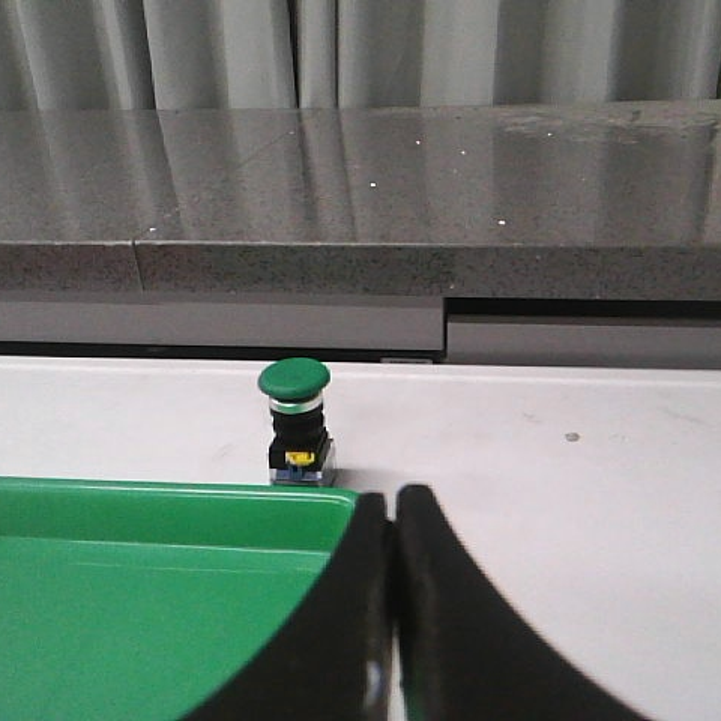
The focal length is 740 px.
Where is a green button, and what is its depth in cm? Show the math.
Location: (293, 379)
Edge pixels: (259, 379), (329, 379)
Size in the image = 329 − 259 = 70 px
Physical size ≈ 3.7 cm
Depth = focal length × physical size / size in the image = 740 × 3.7 / 70 = 39.1 cm
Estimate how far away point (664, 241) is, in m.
0.501
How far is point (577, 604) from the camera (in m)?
0.344
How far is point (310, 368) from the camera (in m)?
0.399
